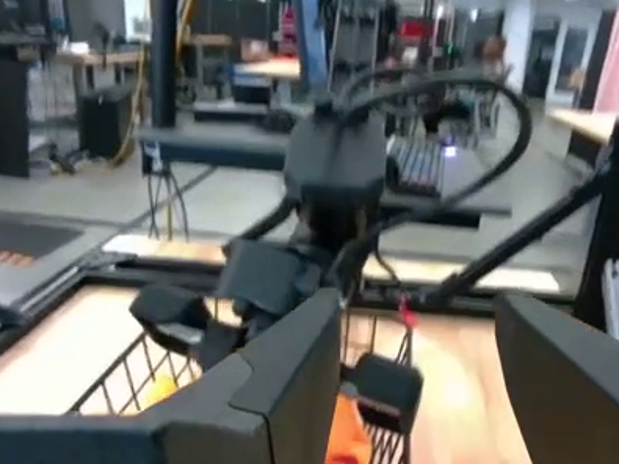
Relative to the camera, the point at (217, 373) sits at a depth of 7 centimeters.
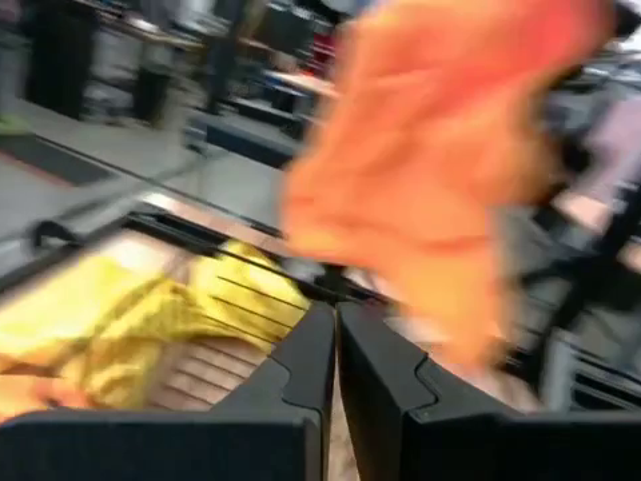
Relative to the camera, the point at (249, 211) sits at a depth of 316 centimeters.
